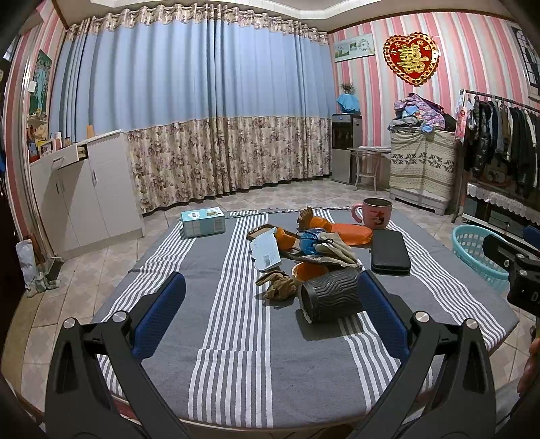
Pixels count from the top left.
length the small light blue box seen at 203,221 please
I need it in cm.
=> It's 10.7 centimetres long.
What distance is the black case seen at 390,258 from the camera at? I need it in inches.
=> It's roughly 13.5 inches from the lens.
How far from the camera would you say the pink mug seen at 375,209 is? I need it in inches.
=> About 17.8 inches.
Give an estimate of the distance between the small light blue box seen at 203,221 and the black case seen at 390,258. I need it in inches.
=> Just about 16.9 inches.
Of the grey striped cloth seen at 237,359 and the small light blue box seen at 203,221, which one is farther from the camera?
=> The small light blue box is further.
